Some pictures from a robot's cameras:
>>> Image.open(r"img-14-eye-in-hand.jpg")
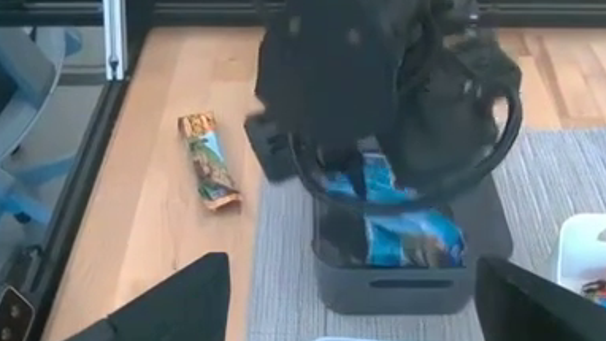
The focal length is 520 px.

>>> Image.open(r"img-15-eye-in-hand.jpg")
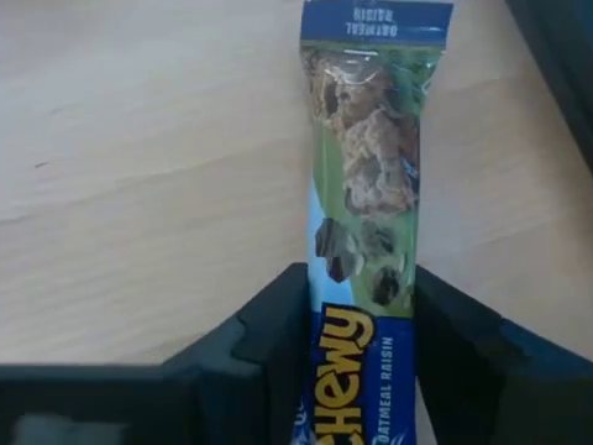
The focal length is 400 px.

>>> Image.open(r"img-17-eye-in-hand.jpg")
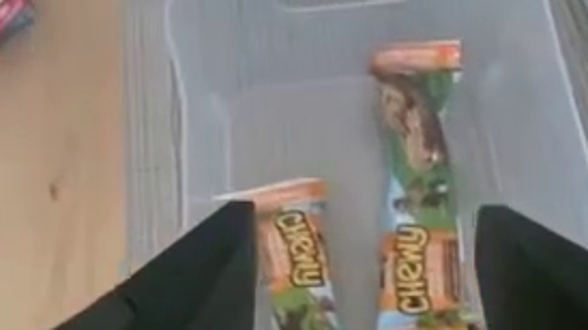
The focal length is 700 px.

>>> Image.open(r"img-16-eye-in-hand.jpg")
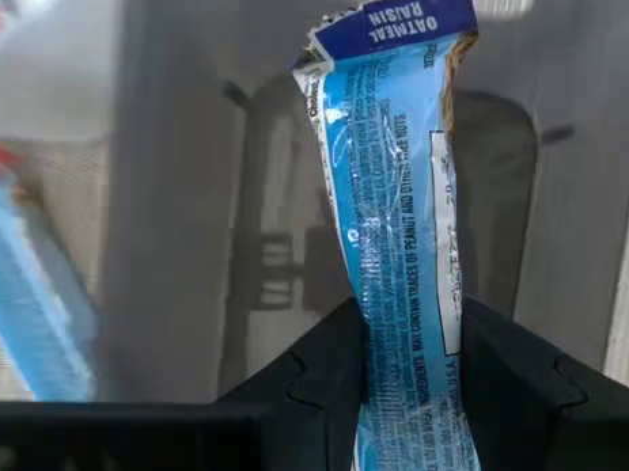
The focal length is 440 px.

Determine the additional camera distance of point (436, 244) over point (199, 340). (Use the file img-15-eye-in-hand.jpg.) 37 mm
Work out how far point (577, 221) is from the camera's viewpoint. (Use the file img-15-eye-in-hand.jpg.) 100 mm
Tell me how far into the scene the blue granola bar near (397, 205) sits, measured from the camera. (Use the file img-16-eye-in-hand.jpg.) 85 mm
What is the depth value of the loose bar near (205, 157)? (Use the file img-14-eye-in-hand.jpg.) 500 mm
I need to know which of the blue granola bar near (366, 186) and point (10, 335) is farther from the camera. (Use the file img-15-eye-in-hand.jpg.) Point (10, 335)
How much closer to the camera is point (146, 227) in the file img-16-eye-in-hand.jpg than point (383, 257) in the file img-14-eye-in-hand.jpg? 222 mm
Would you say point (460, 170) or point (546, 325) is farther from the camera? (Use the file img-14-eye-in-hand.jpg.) Point (460, 170)
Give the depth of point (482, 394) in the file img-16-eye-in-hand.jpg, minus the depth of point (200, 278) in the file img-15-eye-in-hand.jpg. -32 mm
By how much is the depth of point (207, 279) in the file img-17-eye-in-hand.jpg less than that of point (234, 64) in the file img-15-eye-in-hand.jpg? 42 mm
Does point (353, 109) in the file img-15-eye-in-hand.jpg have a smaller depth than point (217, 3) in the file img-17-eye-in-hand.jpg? Yes
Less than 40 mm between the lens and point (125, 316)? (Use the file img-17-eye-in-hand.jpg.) No
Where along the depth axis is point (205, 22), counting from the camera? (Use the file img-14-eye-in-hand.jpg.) 682 mm
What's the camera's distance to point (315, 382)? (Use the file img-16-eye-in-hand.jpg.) 65 mm
